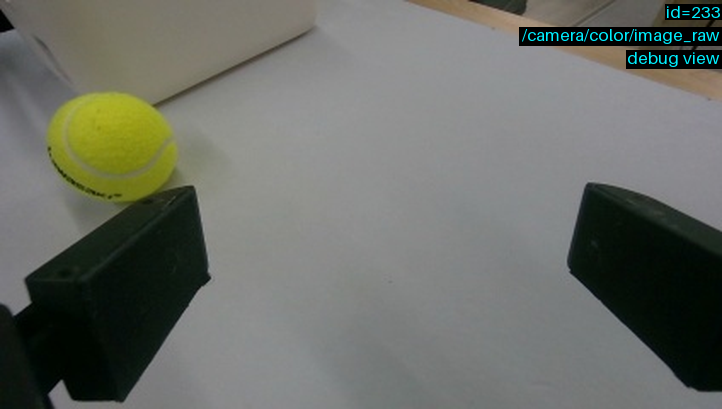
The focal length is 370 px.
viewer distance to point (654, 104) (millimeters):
296
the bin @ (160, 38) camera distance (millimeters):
281
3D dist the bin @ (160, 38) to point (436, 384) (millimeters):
302
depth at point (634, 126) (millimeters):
278
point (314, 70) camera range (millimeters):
347
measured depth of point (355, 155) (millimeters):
266
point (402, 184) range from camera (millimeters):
244
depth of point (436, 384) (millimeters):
162
